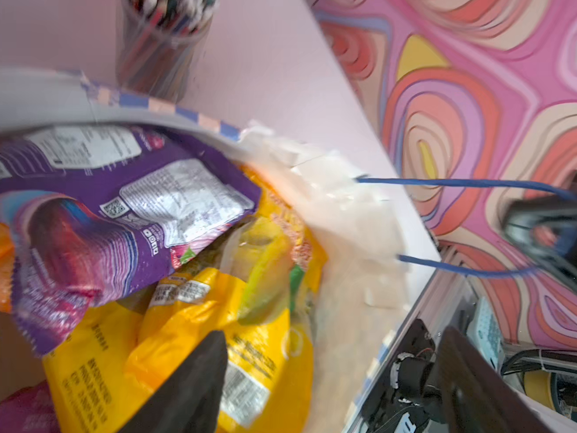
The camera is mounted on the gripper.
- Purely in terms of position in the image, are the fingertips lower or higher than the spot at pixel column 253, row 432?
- The fingertips are higher in the image.
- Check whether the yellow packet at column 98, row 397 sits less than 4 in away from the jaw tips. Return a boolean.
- false
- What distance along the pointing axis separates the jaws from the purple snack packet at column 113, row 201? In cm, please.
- Depth-wise, along the approach, the purple snack packet at column 113, row 201 lies in front of the fingers by 9.7 cm.
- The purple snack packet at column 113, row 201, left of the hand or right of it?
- To bring the tool in line with the purple snack packet at column 113, row 201, nudge it left.
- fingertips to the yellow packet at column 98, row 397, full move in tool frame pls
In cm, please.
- Measured from the fingertips in the tool frame, the yellow packet at column 98, row 397 lies 12.5 cm left, 8.5 cm down and 3.5 cm forward.
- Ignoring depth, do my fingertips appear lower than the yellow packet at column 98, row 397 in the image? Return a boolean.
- False.
